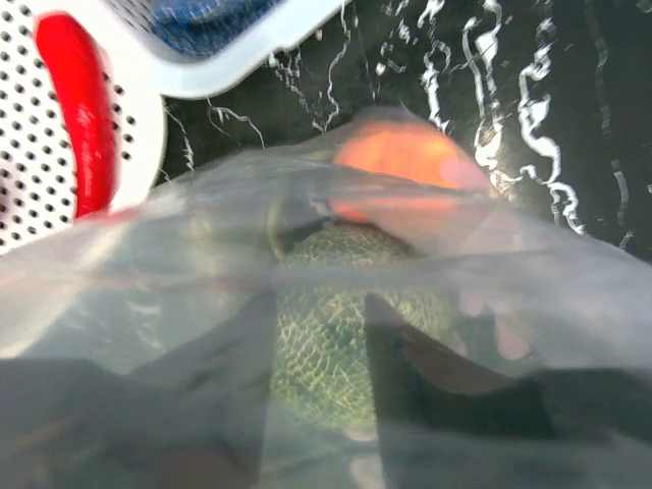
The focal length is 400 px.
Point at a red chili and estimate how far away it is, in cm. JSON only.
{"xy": [82, 113], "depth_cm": 25.0}
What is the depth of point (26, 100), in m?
0.264
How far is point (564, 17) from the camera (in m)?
0.286
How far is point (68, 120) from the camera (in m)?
0.251
